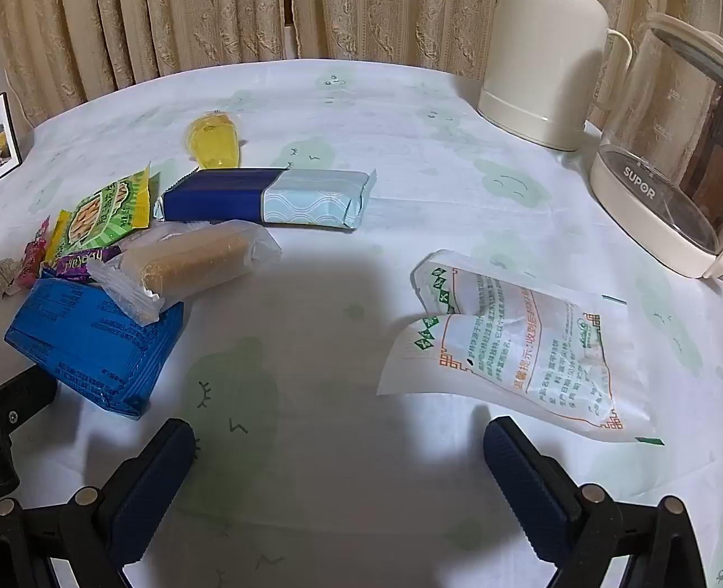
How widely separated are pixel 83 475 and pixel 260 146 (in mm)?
248

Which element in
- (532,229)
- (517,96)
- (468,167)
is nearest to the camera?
(532,229)

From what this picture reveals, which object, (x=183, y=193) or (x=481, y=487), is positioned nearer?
(x=481, y=487)

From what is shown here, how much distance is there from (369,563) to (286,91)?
423 mm

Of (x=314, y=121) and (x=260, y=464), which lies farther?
(x=314, y=121)

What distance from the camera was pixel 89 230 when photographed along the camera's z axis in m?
0.16

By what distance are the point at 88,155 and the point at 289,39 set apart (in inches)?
25.02

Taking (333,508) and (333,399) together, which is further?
(333,399)

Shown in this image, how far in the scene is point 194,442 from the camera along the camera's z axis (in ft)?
0.32

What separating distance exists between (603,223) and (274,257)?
0.23 meters

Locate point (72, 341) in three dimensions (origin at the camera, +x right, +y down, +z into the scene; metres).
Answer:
(-0.114, 0.016, 0.098)

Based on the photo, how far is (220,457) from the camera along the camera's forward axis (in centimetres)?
10.0

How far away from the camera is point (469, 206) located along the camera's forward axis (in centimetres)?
20.1

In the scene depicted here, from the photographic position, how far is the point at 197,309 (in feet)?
0.46

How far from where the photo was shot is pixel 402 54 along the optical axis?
72.1 centimetres

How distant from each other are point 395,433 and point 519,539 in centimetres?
6.0

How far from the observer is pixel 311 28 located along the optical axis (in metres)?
0.67

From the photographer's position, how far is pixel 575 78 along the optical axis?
232 mm

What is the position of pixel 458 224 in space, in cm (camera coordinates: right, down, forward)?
(5.6, -4.0, 18.8)

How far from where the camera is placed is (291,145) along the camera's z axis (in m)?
0.25

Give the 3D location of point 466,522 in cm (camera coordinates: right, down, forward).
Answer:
(3.6, 7.3, 8.9)

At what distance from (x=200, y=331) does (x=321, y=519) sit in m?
0.09

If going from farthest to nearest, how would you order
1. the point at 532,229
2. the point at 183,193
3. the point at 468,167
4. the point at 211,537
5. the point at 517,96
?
the point at 517,96 → the point at 468,167 → the point at 532,229 → the point at 183,193 → the point at 211,537
